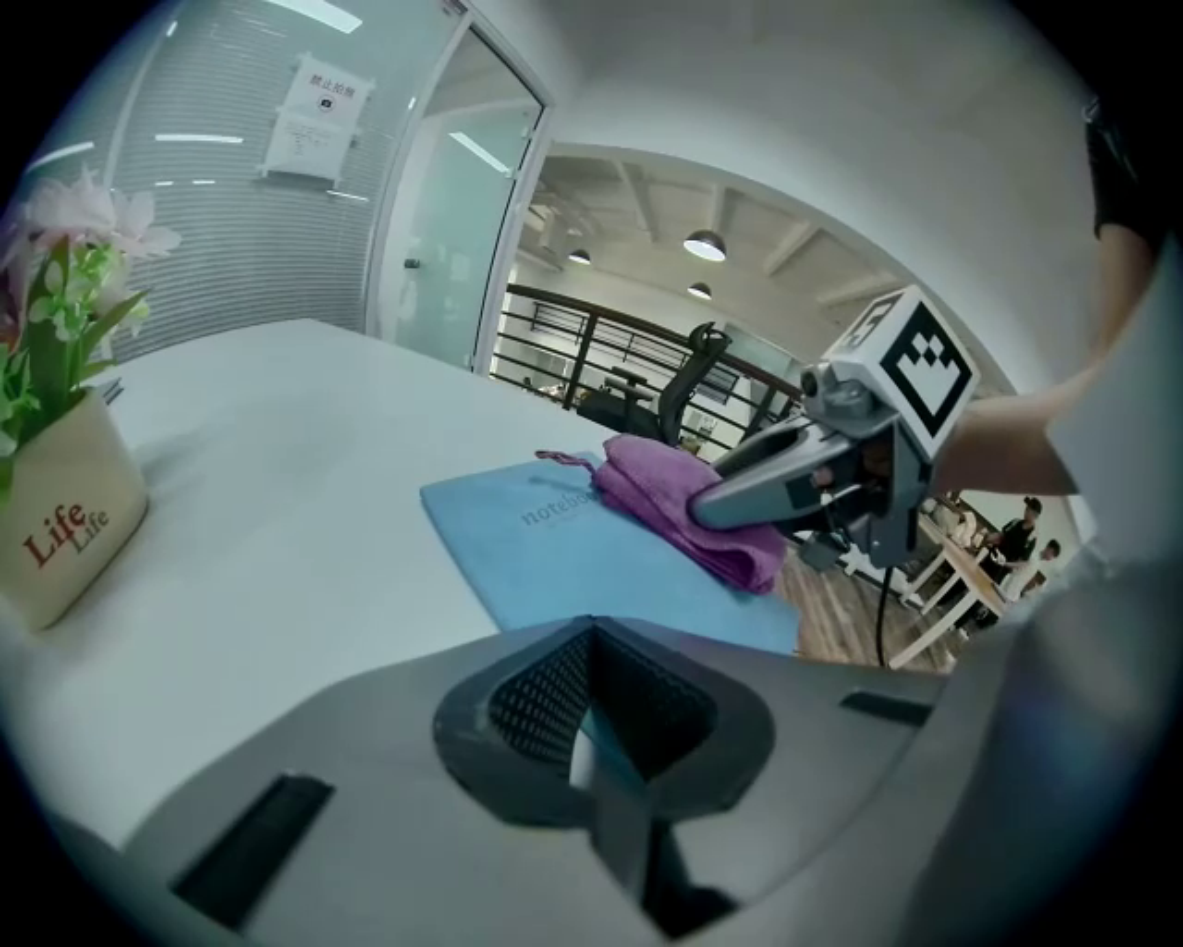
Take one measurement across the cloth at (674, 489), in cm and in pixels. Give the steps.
Physical size: about 5.8 cm
Opposite edges: (650, 528), (696, 456)
Apparent size = sqrt((696 - 650)^2 + (528 - 456)^2) = 85 px
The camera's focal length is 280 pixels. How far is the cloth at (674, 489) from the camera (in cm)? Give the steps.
Depth = focal length * physical size / apparent size = 280 * 5.8 / 85 = 19.1 cm
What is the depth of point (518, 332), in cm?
260.5
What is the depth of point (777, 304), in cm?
369.5
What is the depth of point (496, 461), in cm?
21.7
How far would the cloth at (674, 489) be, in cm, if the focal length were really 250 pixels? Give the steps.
Depth = focal length * physical size / apparent size = 250 * 5.8 / 85 = 17.1 cm
